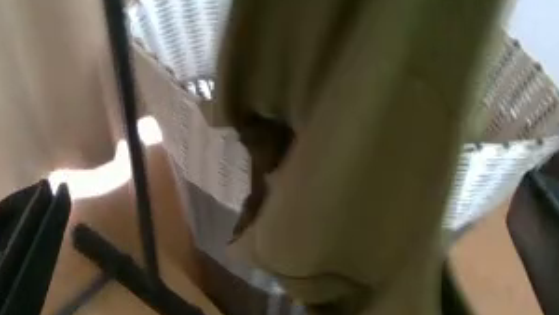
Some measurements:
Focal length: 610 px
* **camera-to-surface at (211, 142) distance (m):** 0.643
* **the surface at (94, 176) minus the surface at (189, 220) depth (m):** 0.250
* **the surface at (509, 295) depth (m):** 1.019
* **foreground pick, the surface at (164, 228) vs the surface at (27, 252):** surface at (27, 252)
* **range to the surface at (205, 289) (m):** 0.909
